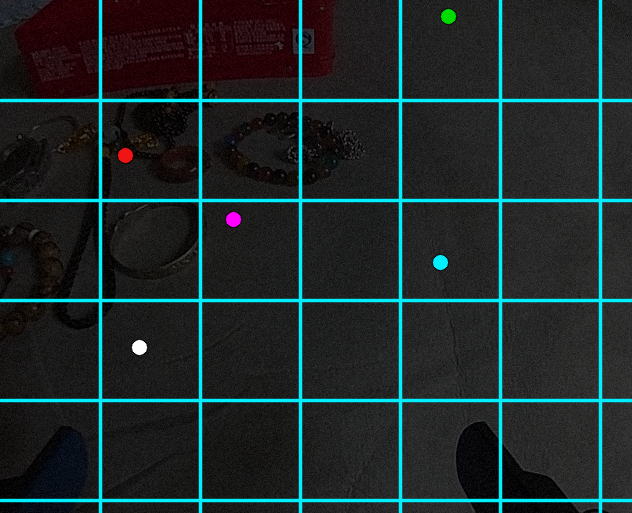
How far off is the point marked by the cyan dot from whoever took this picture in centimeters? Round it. 21
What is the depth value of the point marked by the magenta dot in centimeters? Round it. 22
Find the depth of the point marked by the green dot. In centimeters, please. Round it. 43
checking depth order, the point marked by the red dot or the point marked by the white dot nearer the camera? point marked by the white dot
